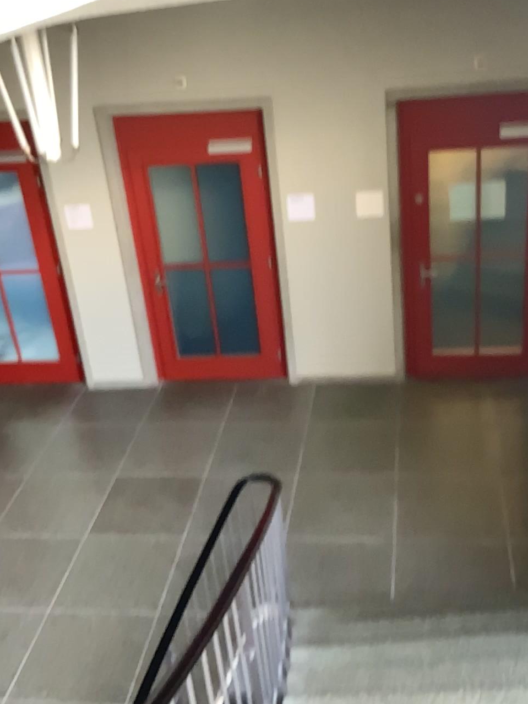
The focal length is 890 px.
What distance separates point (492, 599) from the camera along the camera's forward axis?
197 inches

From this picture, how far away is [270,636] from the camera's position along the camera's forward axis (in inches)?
130

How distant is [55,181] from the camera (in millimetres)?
4974

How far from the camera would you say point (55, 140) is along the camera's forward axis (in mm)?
4350

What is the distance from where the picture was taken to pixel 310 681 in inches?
162

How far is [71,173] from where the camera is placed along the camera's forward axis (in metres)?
4.97
